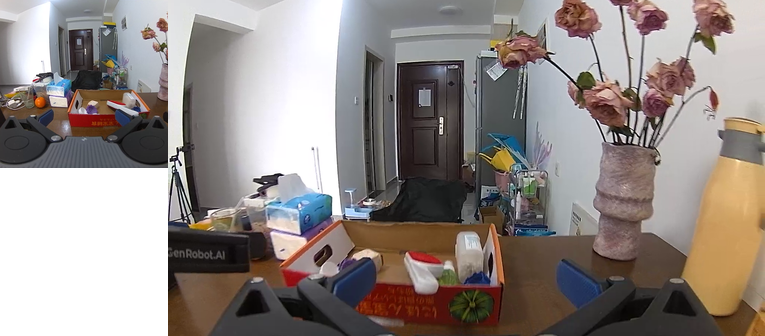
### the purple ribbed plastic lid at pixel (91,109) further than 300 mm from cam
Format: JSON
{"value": true}

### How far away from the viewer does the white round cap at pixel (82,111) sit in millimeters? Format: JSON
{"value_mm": 413}

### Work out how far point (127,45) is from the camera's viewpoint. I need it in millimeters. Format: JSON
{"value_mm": 1858}

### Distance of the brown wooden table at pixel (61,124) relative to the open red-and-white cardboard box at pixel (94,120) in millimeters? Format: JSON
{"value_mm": 140}

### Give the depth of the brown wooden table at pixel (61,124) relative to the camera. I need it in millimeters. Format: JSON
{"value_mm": 374}

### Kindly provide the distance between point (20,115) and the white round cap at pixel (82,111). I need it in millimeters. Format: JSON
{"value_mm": 334}

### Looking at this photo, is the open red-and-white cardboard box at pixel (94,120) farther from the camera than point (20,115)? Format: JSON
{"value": false}

